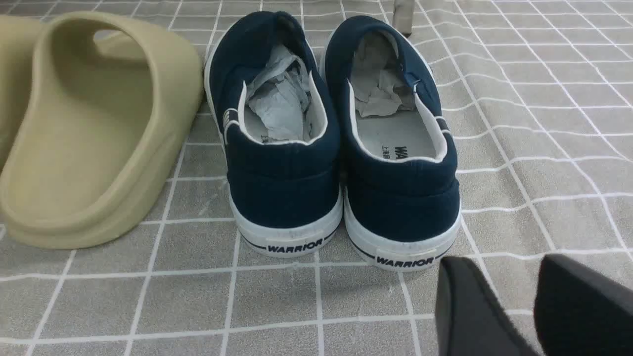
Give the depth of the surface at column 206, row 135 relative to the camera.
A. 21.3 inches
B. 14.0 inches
B
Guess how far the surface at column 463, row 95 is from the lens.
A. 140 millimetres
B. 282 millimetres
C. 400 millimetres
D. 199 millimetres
C
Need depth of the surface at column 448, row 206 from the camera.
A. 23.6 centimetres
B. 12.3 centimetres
A
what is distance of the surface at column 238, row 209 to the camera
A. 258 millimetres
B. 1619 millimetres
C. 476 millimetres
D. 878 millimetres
A
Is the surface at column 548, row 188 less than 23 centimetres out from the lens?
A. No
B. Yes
A
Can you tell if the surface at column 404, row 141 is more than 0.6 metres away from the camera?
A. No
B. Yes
A
